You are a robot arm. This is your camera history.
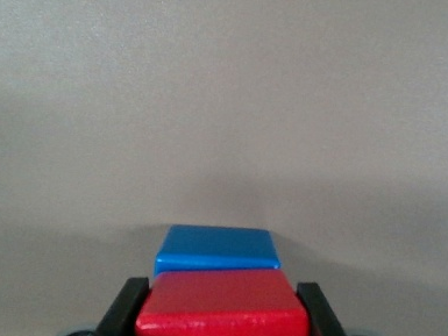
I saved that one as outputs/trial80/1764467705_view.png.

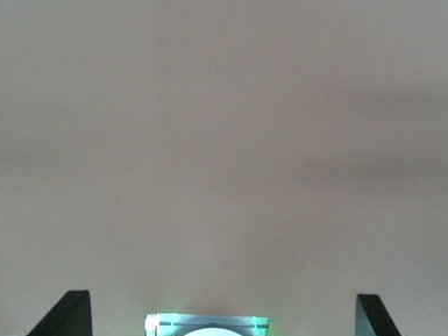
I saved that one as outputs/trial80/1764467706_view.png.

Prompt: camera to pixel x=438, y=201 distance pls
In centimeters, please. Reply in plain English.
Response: It's about 64.6 centimeters away.

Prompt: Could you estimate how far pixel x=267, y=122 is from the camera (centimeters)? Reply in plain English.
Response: The depth is 60.0 centimeters.

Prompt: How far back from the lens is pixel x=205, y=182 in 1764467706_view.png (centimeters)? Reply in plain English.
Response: Looks like 63.8 centimeters.

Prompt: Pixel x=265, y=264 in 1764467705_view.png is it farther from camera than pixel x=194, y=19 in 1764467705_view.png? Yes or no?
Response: No

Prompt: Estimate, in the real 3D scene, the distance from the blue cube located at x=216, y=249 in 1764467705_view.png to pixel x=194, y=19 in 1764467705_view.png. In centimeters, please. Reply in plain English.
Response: That's roughly 11.0 centimeters.

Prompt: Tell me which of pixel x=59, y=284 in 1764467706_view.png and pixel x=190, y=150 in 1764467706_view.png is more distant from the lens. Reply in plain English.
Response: Pixel x=59, y=284 in 1764467706_view.png, I'd say.

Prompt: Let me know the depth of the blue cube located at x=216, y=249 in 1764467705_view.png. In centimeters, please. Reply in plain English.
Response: Close to 19.1 centimeters.

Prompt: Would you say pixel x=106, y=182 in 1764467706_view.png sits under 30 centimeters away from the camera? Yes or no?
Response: No

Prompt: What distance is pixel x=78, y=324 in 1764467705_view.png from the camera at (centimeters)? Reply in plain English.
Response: Maybe 23.7 centimeters.

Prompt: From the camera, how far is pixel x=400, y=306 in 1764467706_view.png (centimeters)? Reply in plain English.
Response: Depth: 72.7 centimeters.

